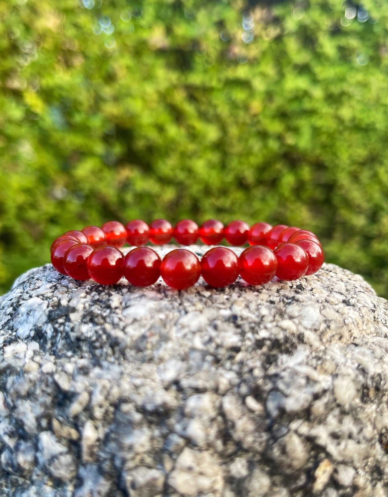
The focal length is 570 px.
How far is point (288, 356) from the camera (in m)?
0.115
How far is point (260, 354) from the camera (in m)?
0.115
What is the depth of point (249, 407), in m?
0.110
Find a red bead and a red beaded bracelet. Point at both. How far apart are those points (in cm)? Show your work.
Red bead: pixel (142, 266), depth ≈ 12.5 cm
Red beaded bracelet: pixel (184, 263), depth ≈ 12.4 cm
Difference across the image ≈ 0.9 cm
Depth difference = 12.5 - 12.4 = 0.1 cm
Straight-line distance = √(difference across the image² + depth difference²) = √(0.9² + 0.1²) = 0.9 cm
